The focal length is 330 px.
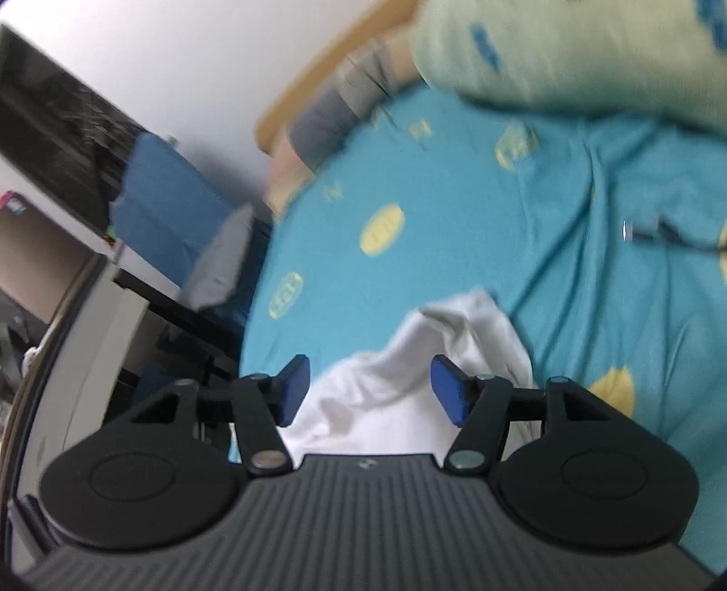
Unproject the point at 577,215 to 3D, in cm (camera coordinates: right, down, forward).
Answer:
(15.5, -4.7, 21.3)

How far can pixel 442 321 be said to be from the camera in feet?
0.619

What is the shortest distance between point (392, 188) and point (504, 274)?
0.248m

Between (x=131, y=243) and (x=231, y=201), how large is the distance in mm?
765

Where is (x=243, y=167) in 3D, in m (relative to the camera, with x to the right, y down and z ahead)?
(-0.493, -0.436, 1.216)

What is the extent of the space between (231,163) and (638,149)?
51.46 inches

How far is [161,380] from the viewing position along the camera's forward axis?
1017 millimetres

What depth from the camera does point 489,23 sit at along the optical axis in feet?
0.768

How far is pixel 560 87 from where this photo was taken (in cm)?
22.3

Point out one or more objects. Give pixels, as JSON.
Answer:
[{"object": "garment", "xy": [424, 363]}]

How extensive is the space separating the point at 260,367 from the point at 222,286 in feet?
1.679

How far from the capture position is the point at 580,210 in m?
0.212

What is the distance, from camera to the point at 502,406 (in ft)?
0.248

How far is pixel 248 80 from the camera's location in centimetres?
96.9

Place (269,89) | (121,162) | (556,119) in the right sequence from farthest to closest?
1. (121,162)
2. (269,89)
3. (556,119)

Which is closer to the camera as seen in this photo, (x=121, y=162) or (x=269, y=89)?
(x=269, y=89)

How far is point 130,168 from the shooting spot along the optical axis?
1011mm

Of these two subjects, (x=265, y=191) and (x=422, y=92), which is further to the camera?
(x=265, y=191)
